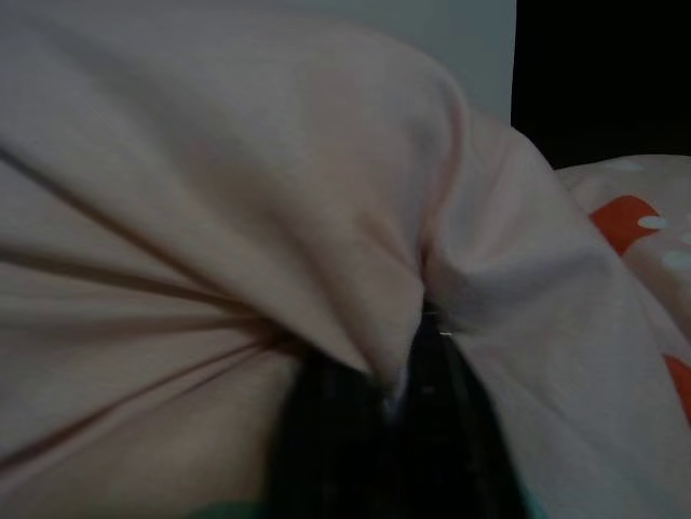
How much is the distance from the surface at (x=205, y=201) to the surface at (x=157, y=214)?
Roughly 0.8 cm.
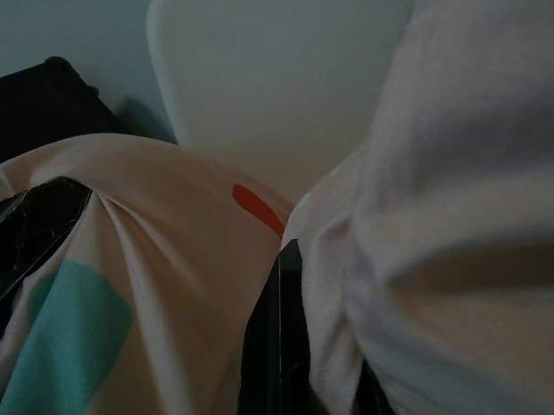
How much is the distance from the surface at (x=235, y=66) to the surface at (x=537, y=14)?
Roughly 36.4 cm.
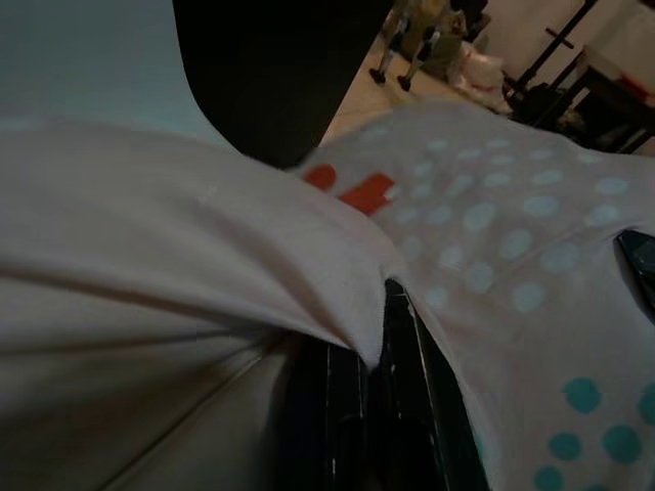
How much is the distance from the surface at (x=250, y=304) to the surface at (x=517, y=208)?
Roughly 14.6 cm.
